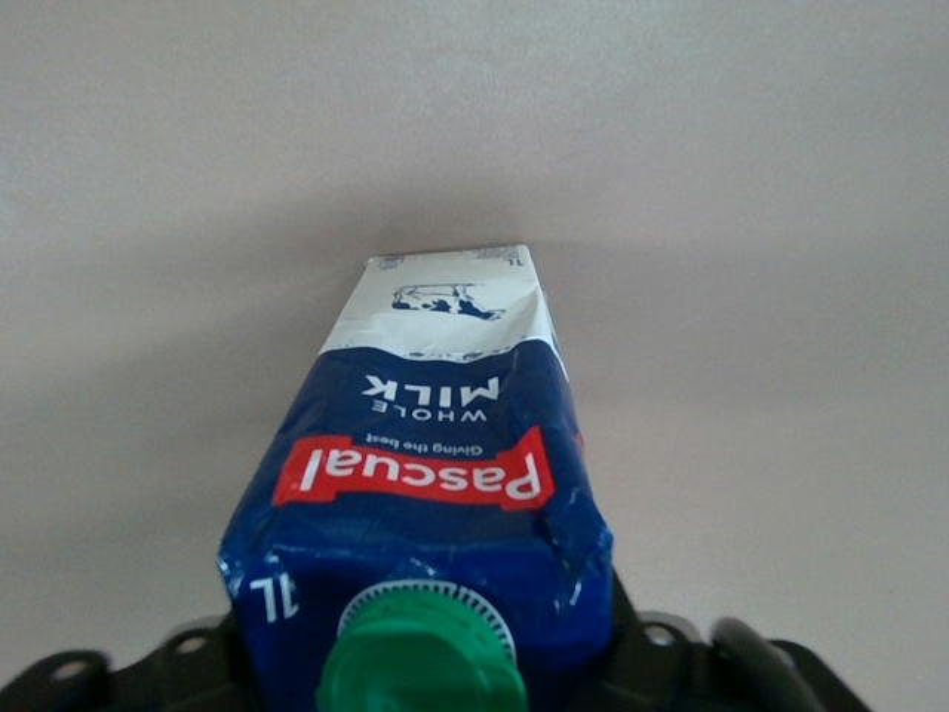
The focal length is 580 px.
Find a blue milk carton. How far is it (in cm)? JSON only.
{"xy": [417, 548], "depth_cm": 9.9}
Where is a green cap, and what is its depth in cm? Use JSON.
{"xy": [412, 651], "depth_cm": 9.0}
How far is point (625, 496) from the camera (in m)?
0.323
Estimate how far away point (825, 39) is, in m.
0.240
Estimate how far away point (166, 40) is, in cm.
23.2
